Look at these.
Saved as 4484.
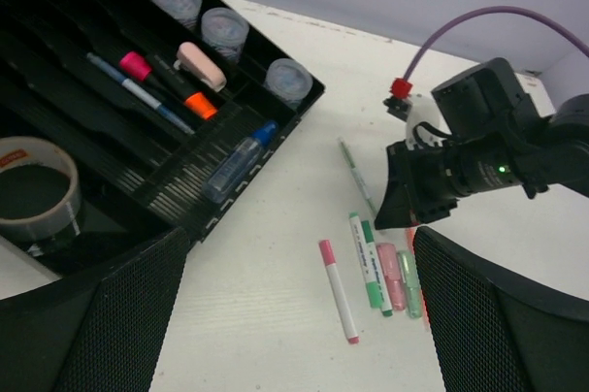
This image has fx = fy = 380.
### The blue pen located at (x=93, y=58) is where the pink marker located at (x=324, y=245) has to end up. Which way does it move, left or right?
Left.

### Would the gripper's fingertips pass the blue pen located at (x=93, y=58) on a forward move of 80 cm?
Yes.

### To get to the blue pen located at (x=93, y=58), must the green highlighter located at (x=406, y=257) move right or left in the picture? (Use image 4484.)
Left.

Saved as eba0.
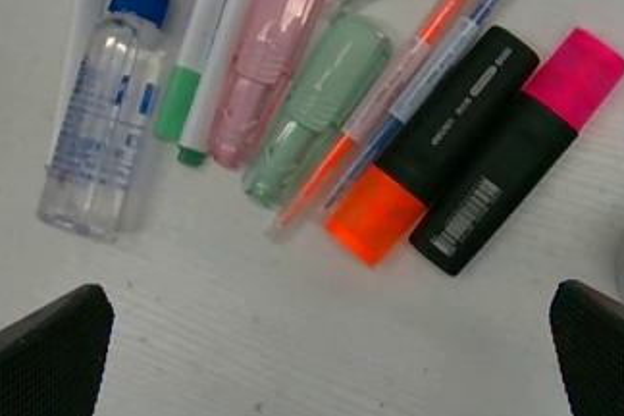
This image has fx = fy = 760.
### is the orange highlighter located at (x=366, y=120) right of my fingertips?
Yes.

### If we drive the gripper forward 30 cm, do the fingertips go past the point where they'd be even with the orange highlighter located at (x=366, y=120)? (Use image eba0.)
Yes.

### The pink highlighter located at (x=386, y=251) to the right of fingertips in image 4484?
Yes.

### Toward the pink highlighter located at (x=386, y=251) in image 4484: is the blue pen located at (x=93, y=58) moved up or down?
Down.

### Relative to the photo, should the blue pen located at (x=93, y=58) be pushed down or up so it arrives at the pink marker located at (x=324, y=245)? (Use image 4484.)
Down.

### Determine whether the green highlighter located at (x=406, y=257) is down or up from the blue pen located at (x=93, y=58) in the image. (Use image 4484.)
Down.

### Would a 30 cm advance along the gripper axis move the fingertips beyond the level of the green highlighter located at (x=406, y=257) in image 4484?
Yes.

